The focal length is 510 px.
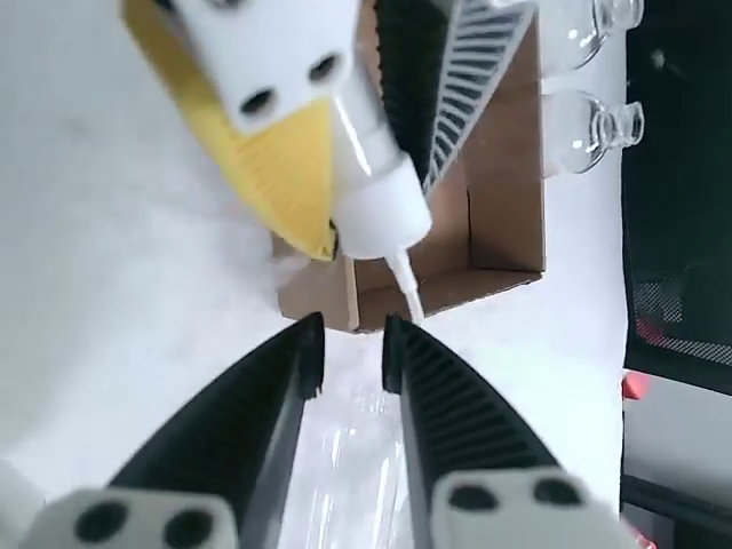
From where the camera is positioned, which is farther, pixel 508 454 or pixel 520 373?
pixel 520 373

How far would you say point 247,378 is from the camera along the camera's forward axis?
0.105m

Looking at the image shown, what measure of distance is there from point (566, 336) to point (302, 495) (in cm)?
26.6

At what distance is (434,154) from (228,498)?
0.259 feet

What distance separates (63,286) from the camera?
186 mm

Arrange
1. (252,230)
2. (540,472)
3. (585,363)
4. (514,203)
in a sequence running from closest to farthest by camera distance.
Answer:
(540,472), (252,230), (514,203), (585,363)

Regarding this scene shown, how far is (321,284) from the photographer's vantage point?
0.748ft

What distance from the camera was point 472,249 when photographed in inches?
13.51

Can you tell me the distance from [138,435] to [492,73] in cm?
18.6

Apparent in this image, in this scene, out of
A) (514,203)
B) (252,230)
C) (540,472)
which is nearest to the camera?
(540,472)

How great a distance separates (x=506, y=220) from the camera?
1.093 ft

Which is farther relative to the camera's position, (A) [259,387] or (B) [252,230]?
(B) [252,230]

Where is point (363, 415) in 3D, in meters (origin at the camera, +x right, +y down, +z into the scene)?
(-0.008, 0.078, 0.287)

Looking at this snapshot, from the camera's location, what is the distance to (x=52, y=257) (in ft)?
0.601

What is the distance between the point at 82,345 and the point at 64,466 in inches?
1.73

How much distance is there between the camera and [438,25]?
0.088m

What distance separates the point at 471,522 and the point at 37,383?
6.79 inches

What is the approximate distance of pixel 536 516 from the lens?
72 mm

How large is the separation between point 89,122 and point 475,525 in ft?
0.620

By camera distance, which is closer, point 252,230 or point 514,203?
point 252,230

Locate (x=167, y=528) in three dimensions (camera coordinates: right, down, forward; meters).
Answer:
(-0.028, 0.034, 0.069)

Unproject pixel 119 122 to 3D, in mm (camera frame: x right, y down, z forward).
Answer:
(-97, -57, 195)

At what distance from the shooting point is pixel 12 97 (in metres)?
0.175
